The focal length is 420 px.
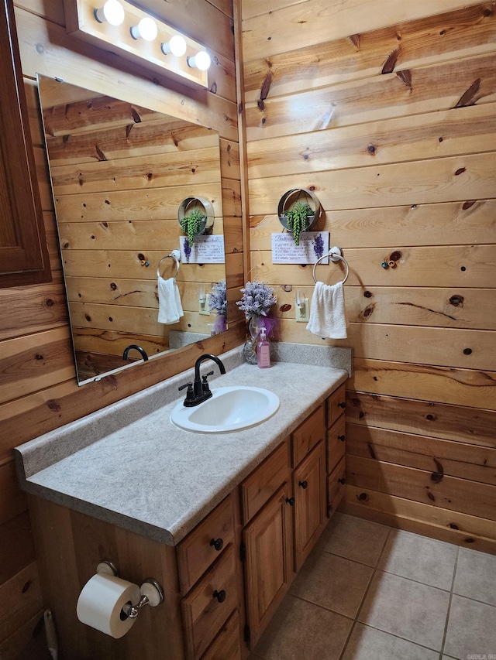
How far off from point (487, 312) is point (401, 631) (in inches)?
48.7

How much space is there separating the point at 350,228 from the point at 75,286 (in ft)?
3.87

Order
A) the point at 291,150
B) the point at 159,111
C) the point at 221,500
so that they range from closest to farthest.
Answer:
the point at 221,500
the point at 159,111
the point at 291,150

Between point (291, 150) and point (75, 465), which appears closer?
point (75, 465)

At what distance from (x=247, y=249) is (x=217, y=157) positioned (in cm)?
46

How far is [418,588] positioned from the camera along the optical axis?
1.72m

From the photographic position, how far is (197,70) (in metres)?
1.69

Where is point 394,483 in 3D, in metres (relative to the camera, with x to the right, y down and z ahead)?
(0.70, 0.74, 2.03)

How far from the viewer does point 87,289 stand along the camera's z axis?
1.34 meters

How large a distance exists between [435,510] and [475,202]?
1368mm

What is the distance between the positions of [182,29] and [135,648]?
2.09 meters

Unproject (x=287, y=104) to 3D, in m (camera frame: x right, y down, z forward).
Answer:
(0.18, -1.02, 1.91)

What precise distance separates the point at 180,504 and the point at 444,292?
1.34 metres

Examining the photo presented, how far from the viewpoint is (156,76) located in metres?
1.57

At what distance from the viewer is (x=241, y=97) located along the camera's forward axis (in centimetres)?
201

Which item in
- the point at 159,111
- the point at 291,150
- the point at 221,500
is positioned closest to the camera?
the point at 221,500

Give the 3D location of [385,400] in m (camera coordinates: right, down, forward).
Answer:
(0.64, 0.33, 1.96)

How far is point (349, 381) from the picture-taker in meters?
2.02

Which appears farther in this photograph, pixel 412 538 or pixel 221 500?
pixel 412 538

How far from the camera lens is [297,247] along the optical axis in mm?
2004

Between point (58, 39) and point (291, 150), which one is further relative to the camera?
point (291, 150)

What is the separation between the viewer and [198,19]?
5.72 ft

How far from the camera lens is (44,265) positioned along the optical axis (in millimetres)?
918
